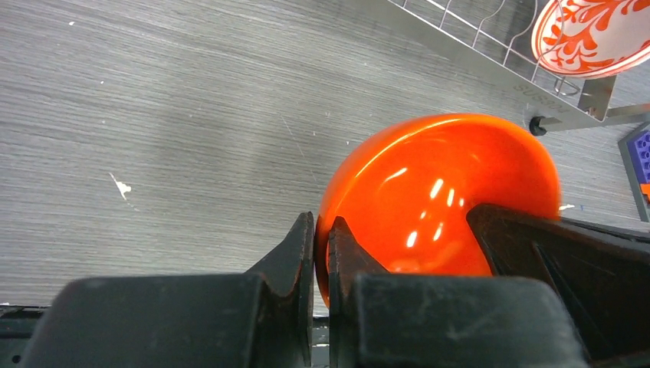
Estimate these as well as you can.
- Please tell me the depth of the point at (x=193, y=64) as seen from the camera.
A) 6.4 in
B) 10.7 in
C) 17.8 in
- B
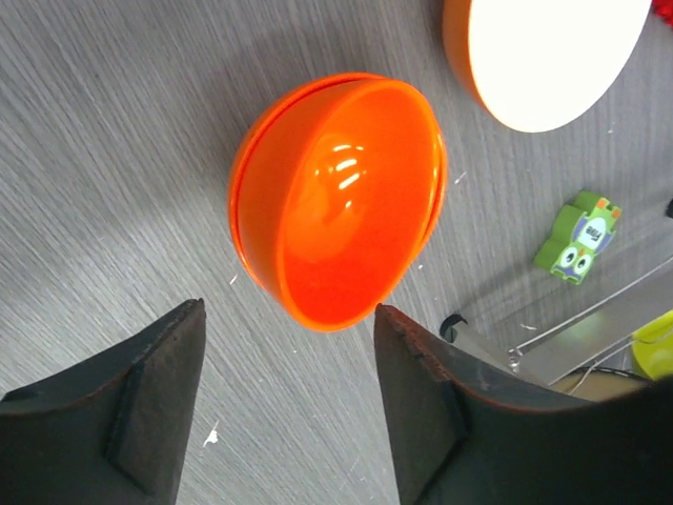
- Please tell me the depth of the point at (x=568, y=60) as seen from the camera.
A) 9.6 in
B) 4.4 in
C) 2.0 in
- A
